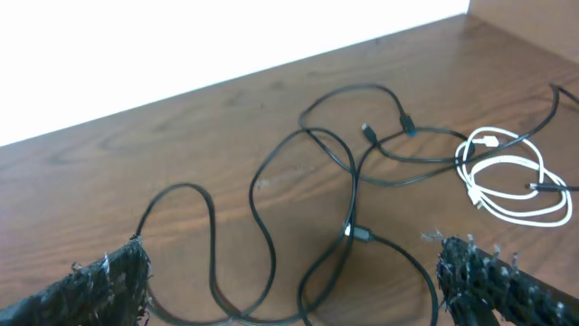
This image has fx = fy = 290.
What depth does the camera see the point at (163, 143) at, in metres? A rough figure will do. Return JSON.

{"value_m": 0.49}

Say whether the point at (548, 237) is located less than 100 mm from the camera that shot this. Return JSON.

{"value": false}

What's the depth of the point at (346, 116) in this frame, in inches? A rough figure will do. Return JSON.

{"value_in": 18}

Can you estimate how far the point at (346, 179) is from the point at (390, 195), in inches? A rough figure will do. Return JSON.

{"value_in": 2}

